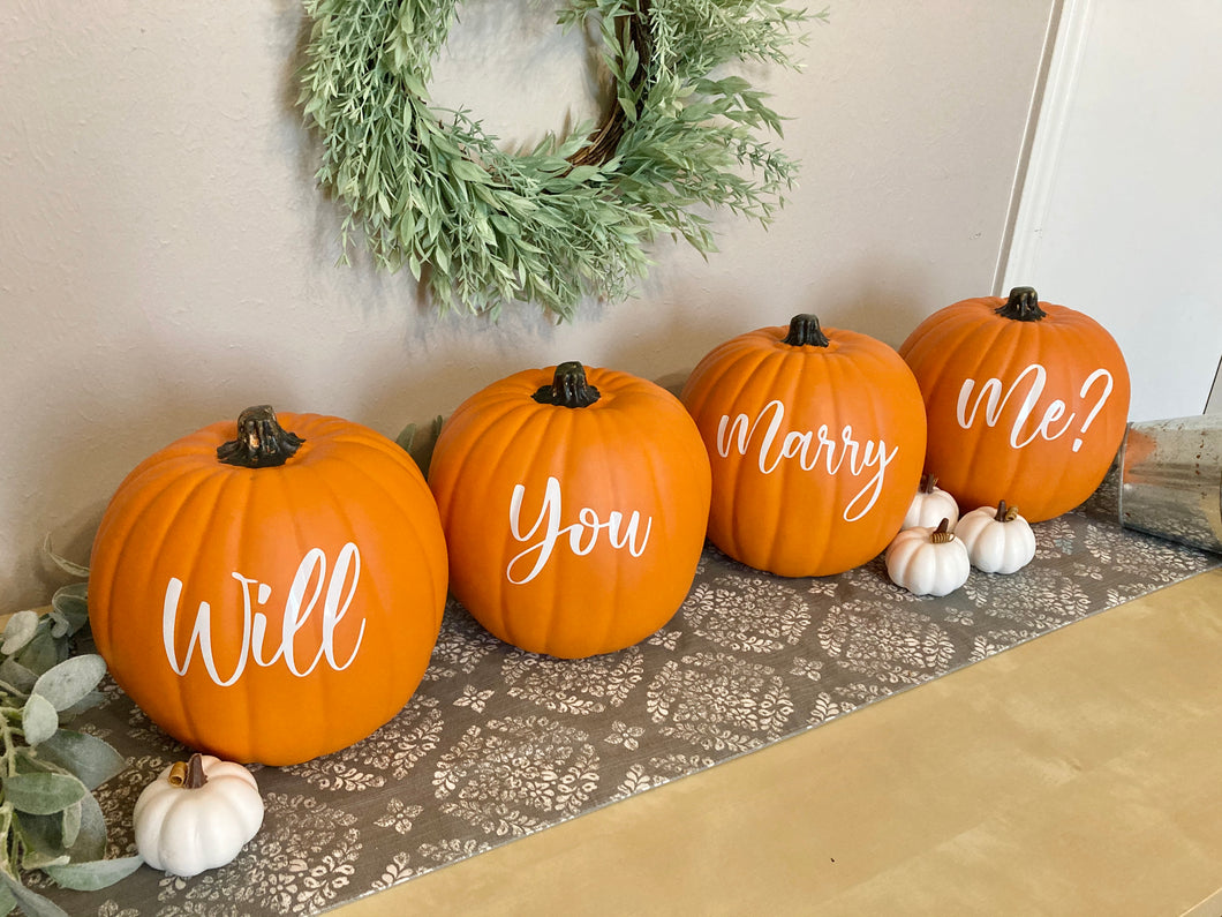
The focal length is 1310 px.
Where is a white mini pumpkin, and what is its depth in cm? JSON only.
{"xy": [197, 816], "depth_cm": 80.8}
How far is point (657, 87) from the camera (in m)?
1.06
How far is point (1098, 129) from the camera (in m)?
1.49
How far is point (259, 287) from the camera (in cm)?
104.0
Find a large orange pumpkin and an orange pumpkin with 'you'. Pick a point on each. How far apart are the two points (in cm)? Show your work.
Large orange pumpkin: at (270, 586), depth ≈ 84.0 cm
Orange pumpkin with 'you': at (571, 506), depth ≈ 95.2 cm
Difference across the image ≈ 19.5 cm
Depth difference = 95.2 - 84.0 = 11.2 cm
Total distance = √(difference across the image² + depth difference²) = √(19.5² + 11.2²) = 22.5 cm
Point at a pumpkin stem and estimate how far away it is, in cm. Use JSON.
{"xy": [259, 441], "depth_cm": 87.6}
